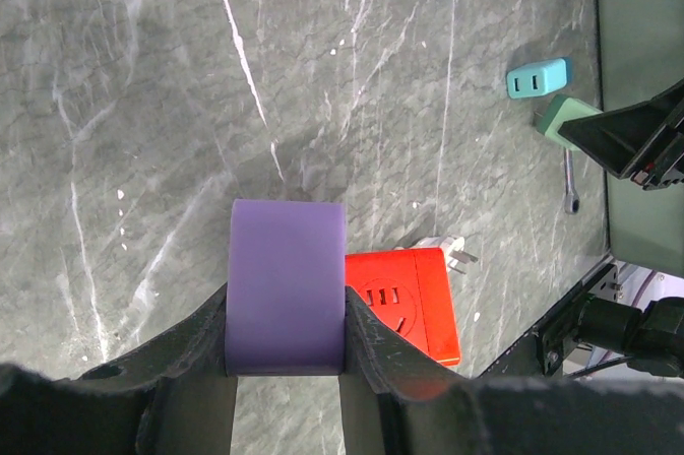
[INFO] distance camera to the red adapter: 21.5 centimeters
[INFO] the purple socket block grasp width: 3.2 centimeters
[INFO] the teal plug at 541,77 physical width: 3.0 centimeters
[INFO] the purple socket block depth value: 12.3 centimeters
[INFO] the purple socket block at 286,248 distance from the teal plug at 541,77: 38.0 centimeters
